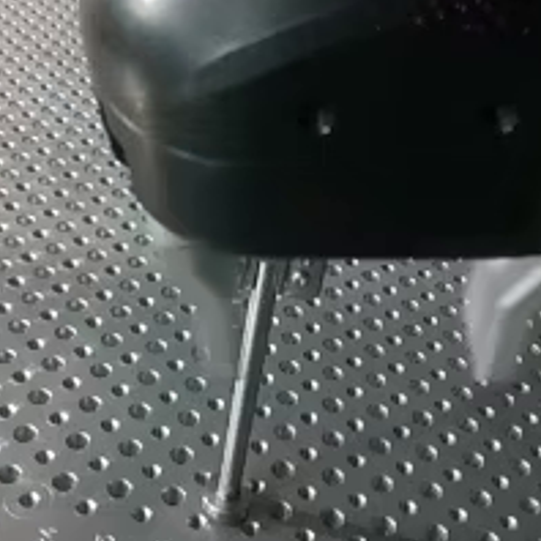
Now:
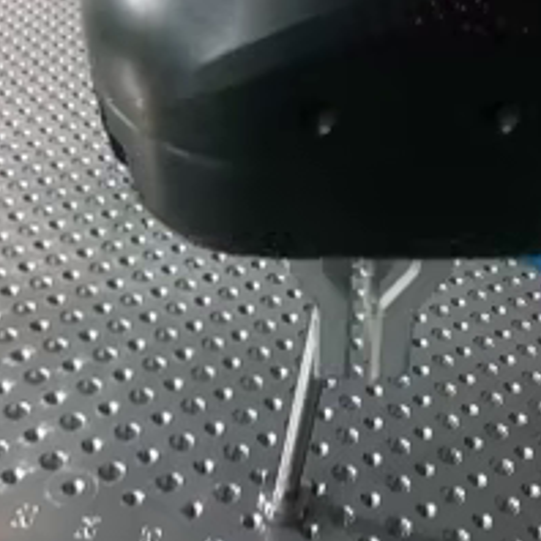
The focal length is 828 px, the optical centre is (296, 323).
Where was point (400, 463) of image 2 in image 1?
[333, 455]
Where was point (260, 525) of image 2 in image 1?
[206, 526]
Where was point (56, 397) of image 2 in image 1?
[8, 409]
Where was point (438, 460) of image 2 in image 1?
[369, 451]
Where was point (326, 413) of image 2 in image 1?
[265, 411]
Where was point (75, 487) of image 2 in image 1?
[31, 499]
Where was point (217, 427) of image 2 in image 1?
[163, 431]
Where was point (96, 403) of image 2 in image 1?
[48, 412]
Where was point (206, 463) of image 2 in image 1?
[154, 467]
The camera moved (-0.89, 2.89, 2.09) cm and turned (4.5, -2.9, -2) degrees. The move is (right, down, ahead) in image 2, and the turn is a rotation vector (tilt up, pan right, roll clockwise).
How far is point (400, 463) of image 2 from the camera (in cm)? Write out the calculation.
Match in image 1: (333, 455)
Lens distortion: small
Corrected for the turn = (333, 455) rotated by (-4.5, 2.9, 2) degrees = (370, 525)
Parallax in y = 525 − 463 = 62 px
Pixels from centre = 525 − 323 = 202 px
Depth = (focal length × move down − pixels from centre × move ahead) / parallax = (828 × 2.89 − 202 × 2.09) / 62 = (2392.92 − 422.18) / 62 = 1970.74 / 62 = 31.8 cm
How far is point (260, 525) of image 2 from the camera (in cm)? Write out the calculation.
Match in image 1: (206, 526)
Lens distortion: small
Corrected for the turn = (206, 526) rotated by (-4.5, 2.9, 2) degrees = (238, 593)
Parallax in y = 593 − 525 = 68 px
Pixels from centre = 593 − 323 = 270 px
Depth = (focal length × move down − pixels from centre × move ahead) / parallax = (828 × 2.89 − 270 × 2.09) / 68 = (2392.92 − 564.3) / 68 = 1828.62 / 68 = 26.9 cm
